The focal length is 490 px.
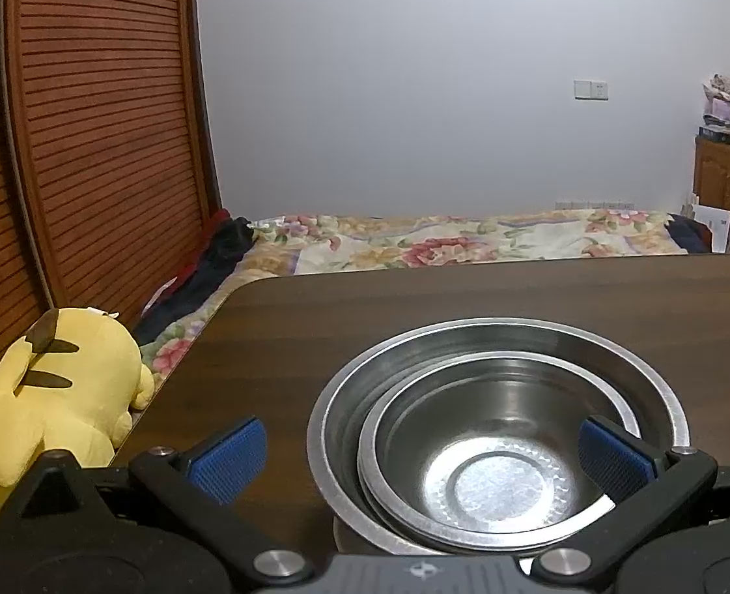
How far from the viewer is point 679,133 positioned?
1.867 meters

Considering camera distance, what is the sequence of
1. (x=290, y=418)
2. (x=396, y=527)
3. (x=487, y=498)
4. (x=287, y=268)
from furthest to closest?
(x=287, y=268) → (x=290, y=418) → (x=487, y=498) → (x=396, y=527)

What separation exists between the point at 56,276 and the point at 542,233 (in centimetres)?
125.5

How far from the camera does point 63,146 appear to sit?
77.0 centimetres

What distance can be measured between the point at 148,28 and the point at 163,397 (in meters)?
1.052

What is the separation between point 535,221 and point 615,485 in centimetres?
145.3

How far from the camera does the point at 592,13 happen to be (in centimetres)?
172.2

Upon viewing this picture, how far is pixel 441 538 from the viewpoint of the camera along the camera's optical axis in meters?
0.162

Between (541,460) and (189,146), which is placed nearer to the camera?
(541,460)

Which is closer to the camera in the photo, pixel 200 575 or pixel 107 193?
pixel 200 575

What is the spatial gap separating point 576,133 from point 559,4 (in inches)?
24.35

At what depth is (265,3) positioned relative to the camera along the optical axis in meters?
1.907

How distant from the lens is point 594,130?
6.395 ft

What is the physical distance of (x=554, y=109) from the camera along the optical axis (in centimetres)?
194.3

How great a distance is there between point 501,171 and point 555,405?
2.040 m

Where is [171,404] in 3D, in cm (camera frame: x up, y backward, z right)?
(-8.5, -36.6, -15.9)

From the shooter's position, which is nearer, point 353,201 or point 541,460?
point 541,460

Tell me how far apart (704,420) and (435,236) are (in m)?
1.198

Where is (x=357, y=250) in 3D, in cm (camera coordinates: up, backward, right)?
(13.4, -139.2, -2.1)

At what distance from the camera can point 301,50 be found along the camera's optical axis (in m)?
1.988

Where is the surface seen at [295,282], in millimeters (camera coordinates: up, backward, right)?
(17, -562, -80)

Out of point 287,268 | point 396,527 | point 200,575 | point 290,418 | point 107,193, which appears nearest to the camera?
point 200,575

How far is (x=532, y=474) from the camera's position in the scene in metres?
0.216
